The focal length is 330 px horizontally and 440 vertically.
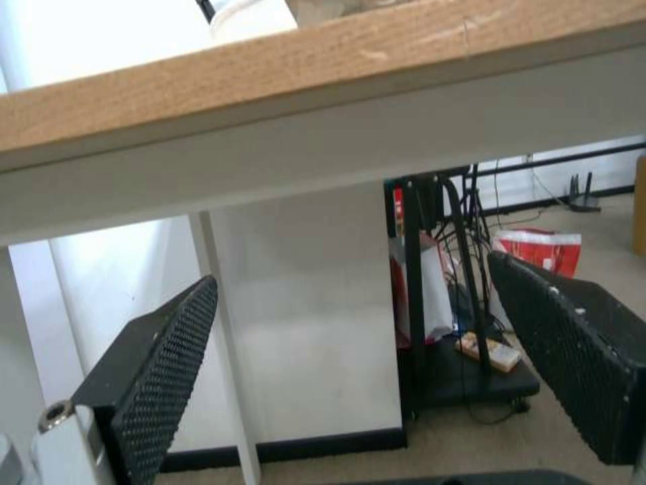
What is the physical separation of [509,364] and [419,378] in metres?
0.282

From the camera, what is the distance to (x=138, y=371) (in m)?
0.074

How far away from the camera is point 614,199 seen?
2755 mm

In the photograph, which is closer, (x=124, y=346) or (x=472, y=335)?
(x=124, y=346)

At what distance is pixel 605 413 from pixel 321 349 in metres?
0.853

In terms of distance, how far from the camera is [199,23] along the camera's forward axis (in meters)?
0.765

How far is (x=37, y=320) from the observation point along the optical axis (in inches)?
30.75

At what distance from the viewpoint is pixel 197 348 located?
10.1 cm

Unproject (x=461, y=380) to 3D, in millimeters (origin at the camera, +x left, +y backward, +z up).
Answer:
(-428, -1030, -308)

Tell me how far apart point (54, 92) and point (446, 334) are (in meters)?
1.265

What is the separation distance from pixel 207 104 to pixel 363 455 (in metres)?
0.950

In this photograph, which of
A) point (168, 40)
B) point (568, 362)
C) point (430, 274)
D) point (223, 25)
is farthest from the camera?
point (430, 274)

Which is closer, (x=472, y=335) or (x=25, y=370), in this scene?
(x=25, y=370)

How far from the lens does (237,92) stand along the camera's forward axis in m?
0.156

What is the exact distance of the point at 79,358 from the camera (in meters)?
0.940

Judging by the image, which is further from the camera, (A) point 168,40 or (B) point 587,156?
(B) point 587,156

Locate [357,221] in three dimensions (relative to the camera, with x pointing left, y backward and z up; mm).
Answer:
(-81, -828, 52)

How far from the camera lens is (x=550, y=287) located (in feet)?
0.287

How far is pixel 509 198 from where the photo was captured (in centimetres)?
281.3

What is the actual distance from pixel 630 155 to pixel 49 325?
3.739m

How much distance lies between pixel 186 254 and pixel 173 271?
0.054 meters

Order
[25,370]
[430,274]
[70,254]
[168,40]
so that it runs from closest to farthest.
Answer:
1. [25,370]
2. [168,40]
3. [70,254]
4. [430,274]

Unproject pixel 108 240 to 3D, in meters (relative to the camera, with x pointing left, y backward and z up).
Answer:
(0.578, -0.866, 0.018)
